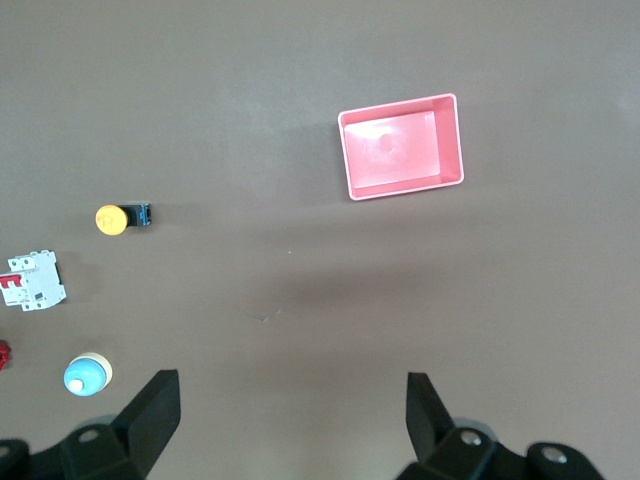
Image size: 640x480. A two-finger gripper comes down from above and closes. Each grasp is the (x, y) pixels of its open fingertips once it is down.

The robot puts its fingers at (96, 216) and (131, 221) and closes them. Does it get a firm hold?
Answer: No

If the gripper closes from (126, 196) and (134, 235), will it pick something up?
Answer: Yes

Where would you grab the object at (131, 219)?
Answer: [[115, 196], [130, 237]]

